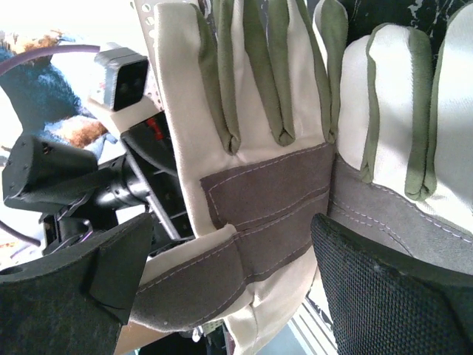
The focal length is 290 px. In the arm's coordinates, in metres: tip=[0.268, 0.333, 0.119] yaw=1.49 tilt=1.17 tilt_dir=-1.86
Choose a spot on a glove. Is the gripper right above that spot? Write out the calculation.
Glove: pixel (247, 100)
Going straight down, the gripper lands at: (373, 175)
Gap right in the picture ~ -0.039 m
Gap up in the picture ~ 0.045 m
Picture right, in the arm's axes = (cos(yaw), sin(yaw)) = (cos(1.49), sin(1.49)) = (0.081, 0.997)
Picture up, in the arm's axes = (-sin(yaw), cos(yaw)) = (-0.997, 0.081)
Move = gap right * picture right + gap up * picture up = -0.039 * (0.081, 0.997) + 0.045 * (-0.997, 0.081) = (-0.048, -0.035) m
New position = tip + move = (0.268, 0.333) + (-0.048, -0.035) = (0.220, 0.298) m
Distance to move = sqrt((-0.048)**2 + (-0.035)**2) = 0.059 m
Lined up (within 0.02 m)? 0.059 >= 0.02, so no
